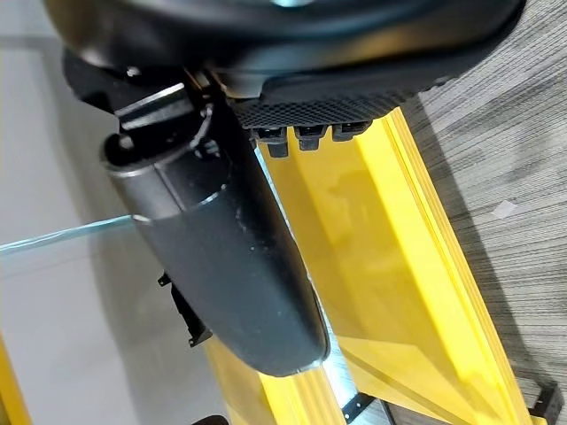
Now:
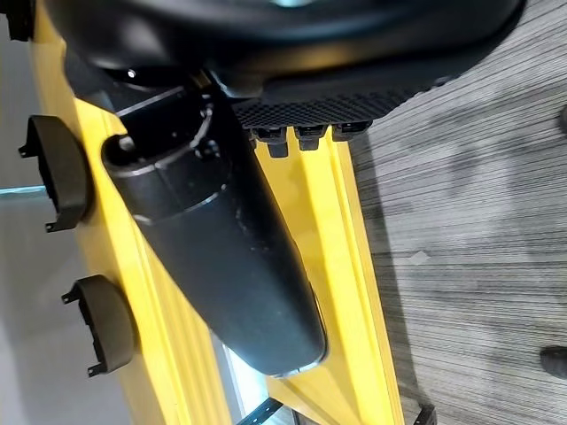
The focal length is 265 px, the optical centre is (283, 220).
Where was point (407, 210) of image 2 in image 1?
[477, 159]
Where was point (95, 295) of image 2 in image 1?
hidden
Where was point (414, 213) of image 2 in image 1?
[487, 161]
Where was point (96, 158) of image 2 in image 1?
hidden
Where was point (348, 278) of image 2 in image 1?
[422, 237]
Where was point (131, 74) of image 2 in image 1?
on the gripper
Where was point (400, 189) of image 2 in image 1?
[464, 138]
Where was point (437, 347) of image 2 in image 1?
[548, 309]
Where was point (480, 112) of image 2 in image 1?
[538, 30]
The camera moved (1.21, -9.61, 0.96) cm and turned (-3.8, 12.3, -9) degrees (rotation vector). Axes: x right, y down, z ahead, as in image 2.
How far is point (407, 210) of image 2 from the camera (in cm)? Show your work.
Same point in image 1: (477, 159)
Lens distortion: small
Without the rotation = (477, 159) rotated by (3.8, -12.3, 9) degrees = (410, 173)
Shift in y = 173 − 210 = -37 px
Pixels from centre = 173 − 220 = -47 px
Depth = (focal length × move down − pixels from centre × move ahead) ÷ shift = (265 × (-9.61) − (-47) × 0.96) ÷ (-37) = (-2546.65 − (-45.12)) ÷ (-37) = -2501.53 ÷ (-37) = 67.6 cm
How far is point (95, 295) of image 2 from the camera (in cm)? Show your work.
Same point in image 1: hidden, so can't triangulate
Estimated depth ≈ 35.1 cm
